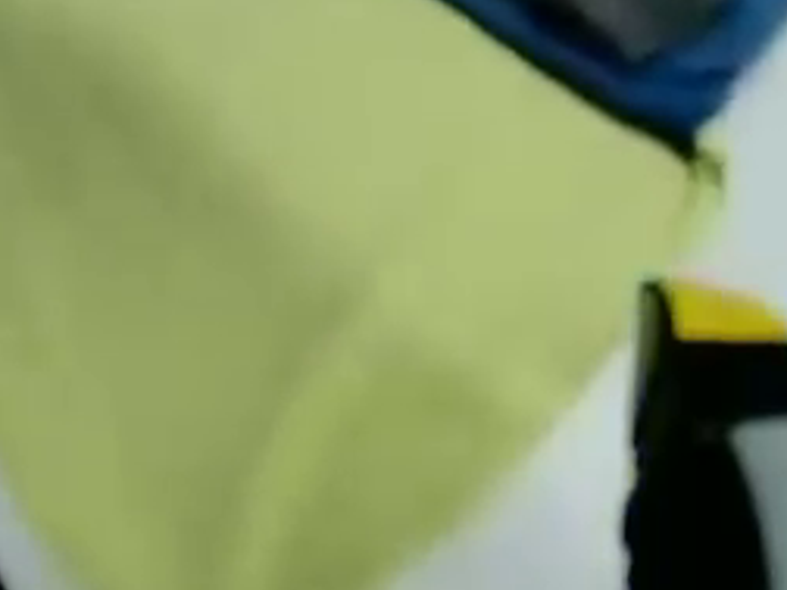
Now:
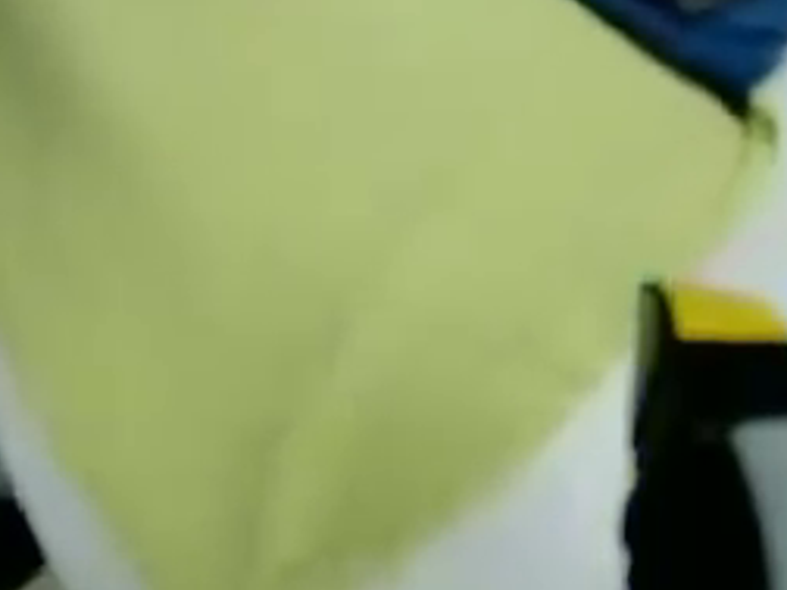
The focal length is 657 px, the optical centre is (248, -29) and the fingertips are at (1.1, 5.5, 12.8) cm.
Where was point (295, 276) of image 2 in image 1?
[249, 330]
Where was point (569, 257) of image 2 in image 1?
[516, 309]
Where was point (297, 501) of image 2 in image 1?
[262, 540]
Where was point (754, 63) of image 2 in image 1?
[700, 105]
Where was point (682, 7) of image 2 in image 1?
[625, 55]
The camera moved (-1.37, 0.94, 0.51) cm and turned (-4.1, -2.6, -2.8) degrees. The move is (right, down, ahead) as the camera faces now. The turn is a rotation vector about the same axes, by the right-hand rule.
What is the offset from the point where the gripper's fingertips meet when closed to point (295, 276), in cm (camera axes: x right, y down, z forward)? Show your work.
In image 1: (249, 330)
Lens distortion: too large to triangulate
Depth ≈ 17.2 cm
Right of the camera ≈ 1.3 cm
Down from the camera ≈ 8.6 cm
From the fingertips = (right, down, depth) - fingertips = (1.3, 8.6, 17.2) - (1.1, 5.5, 12.8) = (0.2, 3.1, 4.4) cm
Between the fingers? no
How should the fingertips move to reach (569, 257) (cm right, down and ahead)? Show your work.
In image 1: (516, 309)
Lens distortion: too large to triangulate
Depth ≈ 16.1 cm
Right of the camera ≈ 9.3 cm
Down from the camera ≈ 8.3 cm
From the fingertips = (right, down, depth) - fingertips = (9.3, 8.3, 16.1) - (1.1, 5.5, 12.8) = (8.2, 2.8, 3.3) cm
Between the fingers? no
